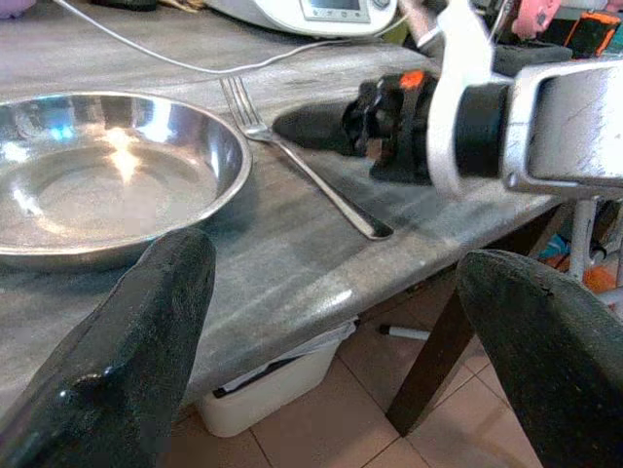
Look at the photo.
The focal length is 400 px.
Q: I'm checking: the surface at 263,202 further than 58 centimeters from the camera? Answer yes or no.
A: No
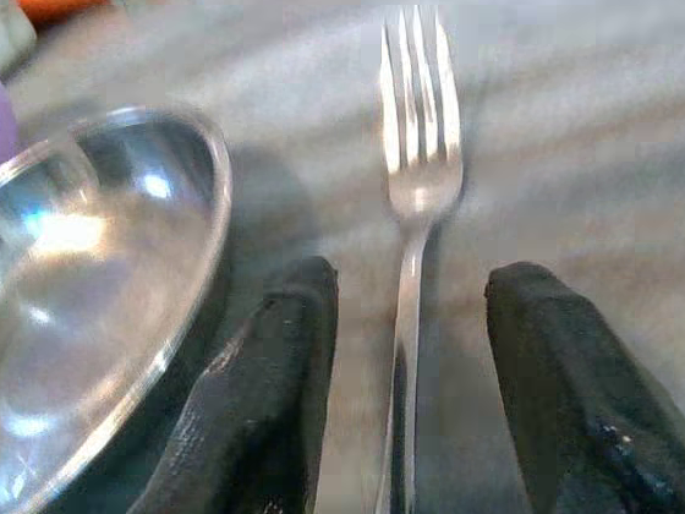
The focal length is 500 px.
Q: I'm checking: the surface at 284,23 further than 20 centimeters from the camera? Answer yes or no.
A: Yes
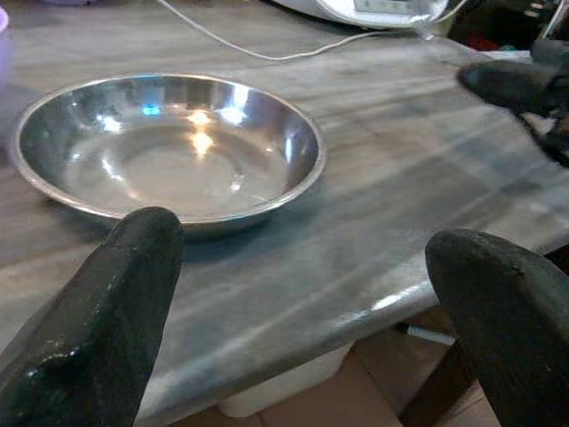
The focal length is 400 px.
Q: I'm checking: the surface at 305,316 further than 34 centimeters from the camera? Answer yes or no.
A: No
